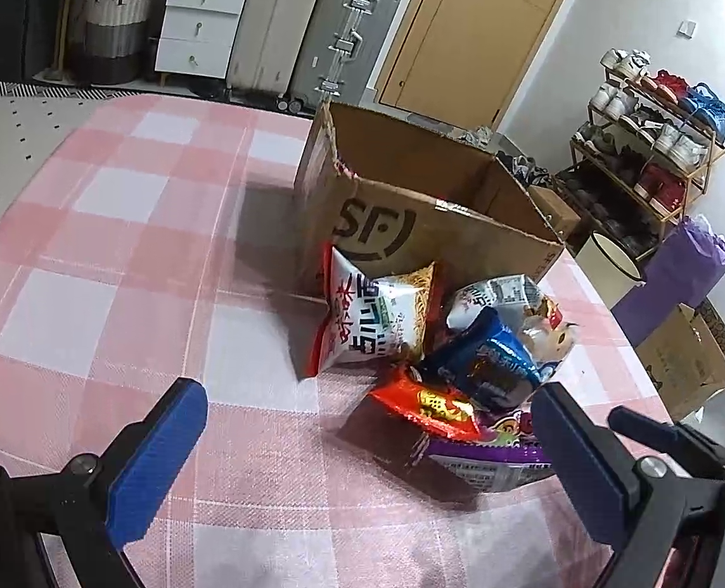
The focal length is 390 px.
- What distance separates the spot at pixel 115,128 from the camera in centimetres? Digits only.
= 44
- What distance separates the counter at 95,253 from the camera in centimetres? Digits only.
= 30
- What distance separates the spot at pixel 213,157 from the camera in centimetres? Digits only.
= 46
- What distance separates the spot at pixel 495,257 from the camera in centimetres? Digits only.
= 34
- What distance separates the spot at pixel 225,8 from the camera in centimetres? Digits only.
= 148
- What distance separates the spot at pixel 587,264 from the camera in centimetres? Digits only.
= 134
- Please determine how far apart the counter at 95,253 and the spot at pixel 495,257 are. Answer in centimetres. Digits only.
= 37
